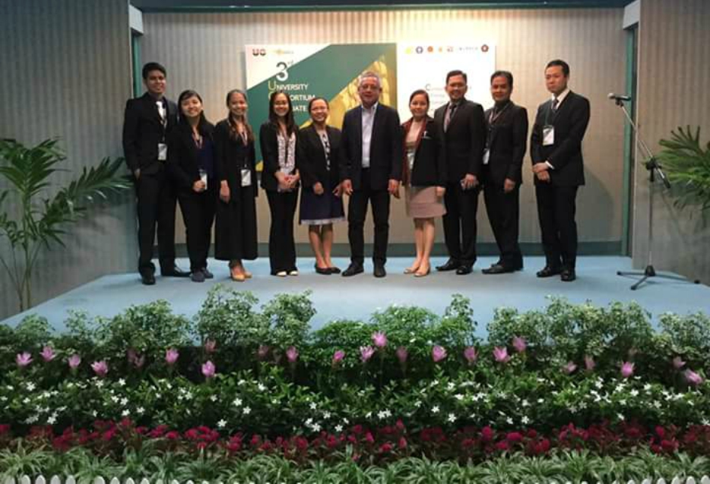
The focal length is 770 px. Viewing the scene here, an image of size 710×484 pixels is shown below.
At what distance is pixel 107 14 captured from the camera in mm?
6562

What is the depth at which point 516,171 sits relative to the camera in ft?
20.3

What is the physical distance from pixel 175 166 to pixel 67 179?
115cm

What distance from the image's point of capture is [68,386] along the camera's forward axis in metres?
3.36

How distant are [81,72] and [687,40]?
5.16 m

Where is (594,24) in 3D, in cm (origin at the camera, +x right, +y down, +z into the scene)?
(240, -218, 770)

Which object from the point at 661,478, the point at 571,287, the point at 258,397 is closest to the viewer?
the point at 661,478

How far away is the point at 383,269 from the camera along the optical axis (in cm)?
641

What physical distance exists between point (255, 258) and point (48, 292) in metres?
1.96

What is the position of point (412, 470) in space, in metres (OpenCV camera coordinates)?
(0.22, 0.87, 2.92)

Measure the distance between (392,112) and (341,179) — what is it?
683mm

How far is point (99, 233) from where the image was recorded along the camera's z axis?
676cm

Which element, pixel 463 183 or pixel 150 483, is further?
pixel 463 183

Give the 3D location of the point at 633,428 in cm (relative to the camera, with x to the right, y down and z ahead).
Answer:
(114, 76, 314)

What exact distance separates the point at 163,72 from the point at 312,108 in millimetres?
1251

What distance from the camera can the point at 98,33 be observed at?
6578mm

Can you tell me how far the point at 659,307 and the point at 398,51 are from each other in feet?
12.6

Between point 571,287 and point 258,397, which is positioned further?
point 571,287

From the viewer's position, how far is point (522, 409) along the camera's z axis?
10.8 ft

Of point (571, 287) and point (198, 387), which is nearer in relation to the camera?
point (198, 387)

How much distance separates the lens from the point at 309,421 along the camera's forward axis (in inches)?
128

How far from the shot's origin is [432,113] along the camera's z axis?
25.2 ft

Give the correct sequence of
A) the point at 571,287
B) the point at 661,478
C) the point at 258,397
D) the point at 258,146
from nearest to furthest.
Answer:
the point at 661,478, the point at 258,397, the point at 571,287, the point at 258,146
